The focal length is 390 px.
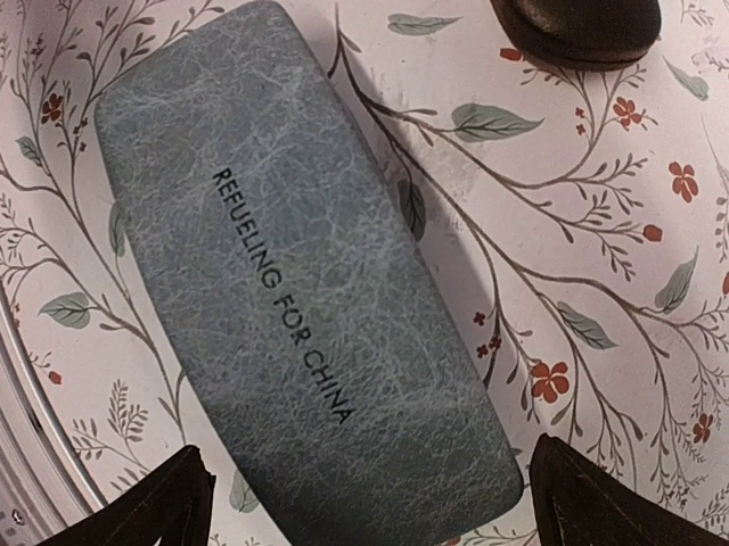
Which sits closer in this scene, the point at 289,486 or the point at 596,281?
the point at 289,486

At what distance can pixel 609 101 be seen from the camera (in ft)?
0.38

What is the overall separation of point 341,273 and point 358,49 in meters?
0.09

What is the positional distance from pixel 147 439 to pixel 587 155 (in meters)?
0.19

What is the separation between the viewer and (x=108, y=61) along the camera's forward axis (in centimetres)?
12.5

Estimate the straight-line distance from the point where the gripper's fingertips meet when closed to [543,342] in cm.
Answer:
6.8

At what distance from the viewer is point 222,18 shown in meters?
0.09

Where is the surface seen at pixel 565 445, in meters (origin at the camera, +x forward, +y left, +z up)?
(0.083, -0.051, -0.045)

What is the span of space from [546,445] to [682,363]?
78mm

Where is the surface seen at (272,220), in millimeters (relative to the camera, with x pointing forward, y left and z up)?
(86, 21, 11)

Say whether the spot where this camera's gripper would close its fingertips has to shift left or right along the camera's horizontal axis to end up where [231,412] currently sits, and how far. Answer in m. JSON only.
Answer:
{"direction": "left", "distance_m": 0.034}

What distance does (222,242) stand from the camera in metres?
0.09

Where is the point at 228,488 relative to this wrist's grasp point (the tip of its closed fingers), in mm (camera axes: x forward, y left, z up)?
(28, 52, -28)

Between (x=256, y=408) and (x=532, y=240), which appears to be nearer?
(x=256, y=408)

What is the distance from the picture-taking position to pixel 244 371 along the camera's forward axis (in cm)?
8.6

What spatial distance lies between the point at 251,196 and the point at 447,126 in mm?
69

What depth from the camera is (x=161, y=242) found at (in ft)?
0.29

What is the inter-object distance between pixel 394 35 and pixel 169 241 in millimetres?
101

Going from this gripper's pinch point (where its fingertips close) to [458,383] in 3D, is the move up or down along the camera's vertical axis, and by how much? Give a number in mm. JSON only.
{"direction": "up", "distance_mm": 27}

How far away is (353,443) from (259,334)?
3.4 cm

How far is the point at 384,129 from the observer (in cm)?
12.0

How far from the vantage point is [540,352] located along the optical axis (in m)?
0.12

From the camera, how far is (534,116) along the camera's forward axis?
117mm

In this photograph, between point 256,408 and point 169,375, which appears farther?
point 169,375

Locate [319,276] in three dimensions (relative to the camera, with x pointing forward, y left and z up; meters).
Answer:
(0.086, 0.010, -0.001)
